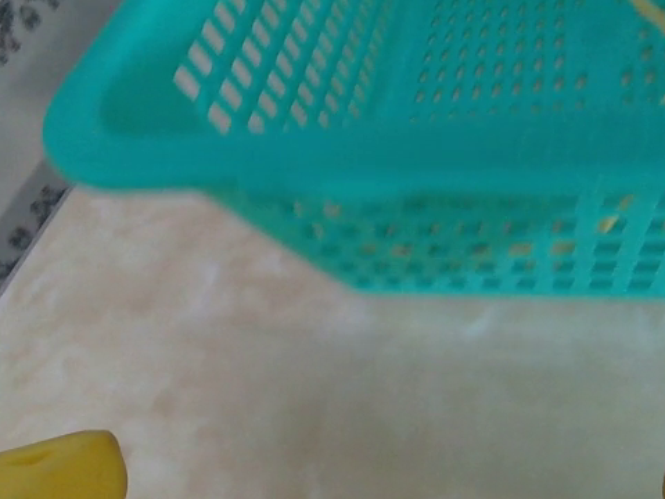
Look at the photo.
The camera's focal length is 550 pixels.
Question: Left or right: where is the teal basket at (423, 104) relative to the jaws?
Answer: Right.

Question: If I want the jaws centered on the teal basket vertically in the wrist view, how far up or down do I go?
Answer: 2.9 centimetres up.

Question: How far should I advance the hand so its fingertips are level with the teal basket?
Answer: 18.6 centimetres.

